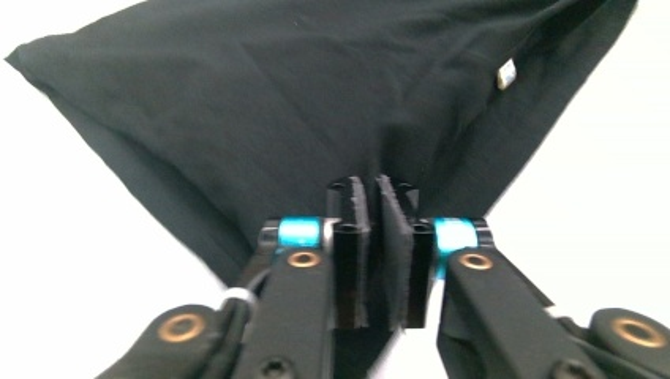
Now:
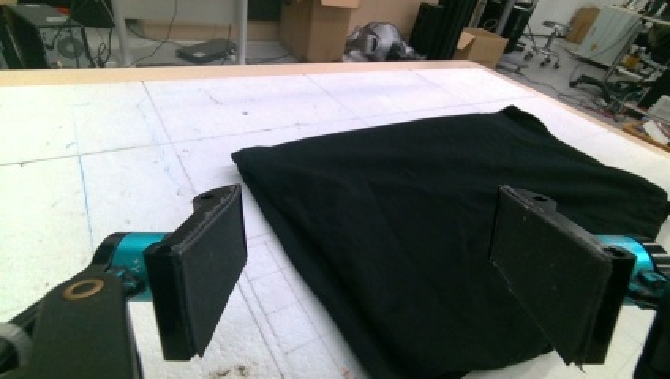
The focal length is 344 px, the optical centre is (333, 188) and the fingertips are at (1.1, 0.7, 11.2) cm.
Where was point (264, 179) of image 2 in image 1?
[68, 86]
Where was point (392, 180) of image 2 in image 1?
[281, 37]
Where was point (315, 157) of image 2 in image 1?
[148, 29]
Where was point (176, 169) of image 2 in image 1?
out of view
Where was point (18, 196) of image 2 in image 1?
out of view
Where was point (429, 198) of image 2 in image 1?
[339, 48]
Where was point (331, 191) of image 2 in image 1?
[180, 77]
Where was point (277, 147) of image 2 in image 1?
[83, 30]
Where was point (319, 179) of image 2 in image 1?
[159, 61]
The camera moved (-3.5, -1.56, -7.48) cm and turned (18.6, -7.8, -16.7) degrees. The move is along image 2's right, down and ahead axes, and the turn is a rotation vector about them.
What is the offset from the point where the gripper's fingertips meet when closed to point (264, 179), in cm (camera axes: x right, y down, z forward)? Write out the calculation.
Same point in image 1: (68, 86)
Lens distortion: small
With the camera's turn undone = (68, 86) rotated by (-18.6, 7.8, 16.7) degrees = (168, 148)
Shift in x = 168 - 264 = -96 px
Pixels from centre = 168 - 333 = -165 px
Depth = (focal length * move right - pixels from centre * move ahead) / shift = (344 * (-3.5) - (-165) * (-7.48)) / (-96) = (-1204 - 1234.2) / (-96) = -2438.2 / (-96) = 25.4 cm
Right of the camera = (x - centre x) * depth / focal length = (264 - 333) * 25.4 / 344 = -5.1 cm
Down from the camera = (y - centre y) * depth / focal length = (179 - 188) * 25.4 / 344 = -0.7 cm
From the fingertips = (right, down, depth) - fingertips = (-5.1, -0.7, 25.4) - (1.1, 0.7, 11.2) = (-6.2, -1.4, 14.2) cm
Would the fingertips close on that exact spot? no
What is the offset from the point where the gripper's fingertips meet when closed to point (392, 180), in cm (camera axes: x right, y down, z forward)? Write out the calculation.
Same point in image 1: (281, 37)
Lens distortion: small
With the camera's turn undone = (281, 37) rotated by (-18.6, 7.8, 16.7) degrees = (356, 155)
Shift in x = 356 - 392 = -36 px
Pixels from centre = 356 - 333 = 23 px
Depth = (focal length * move right - pixels from centre * move ahead) / shift = (344 * (-3.5) - 23 * (-7.48)) / (-36) = (-1204 - (-172.04)) / (-36) = -1031.96 / (-36) = 28.7 cm
Right of the camera = (x - centre x) * depth / focal length = (392 - 333) * 28.7 / 344 = 4.9 cm
Down from the camera = (y - centre y) * depth / focal length = (180 - 188) * 28.7 / 344 = -0.7 cm
From the fingertips = (right, down, depth) - fingertips = (4.9, -0.7, 28.7) - (1.1, 0.7, 11.2) = (3.8, -1.4, 17.5) cm
Would the fingertips close on that exact spot? no
